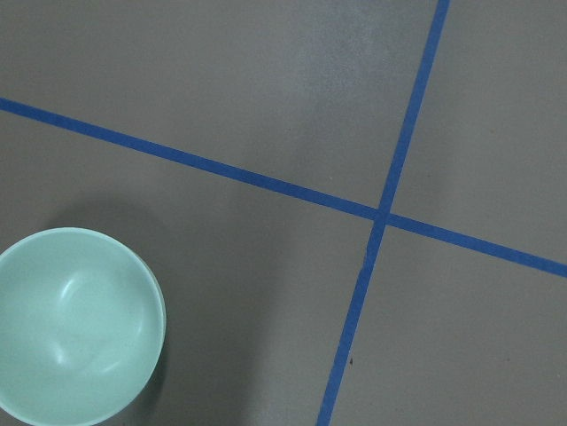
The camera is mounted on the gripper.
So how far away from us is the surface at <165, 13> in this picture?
34.7 centimetres
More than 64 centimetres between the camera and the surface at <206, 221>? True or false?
false
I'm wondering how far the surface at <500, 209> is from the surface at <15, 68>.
42.2 centimetres
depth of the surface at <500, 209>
33.3 centimetres
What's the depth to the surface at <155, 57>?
34.5 centimetres
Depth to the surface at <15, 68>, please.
34.5 centimetres
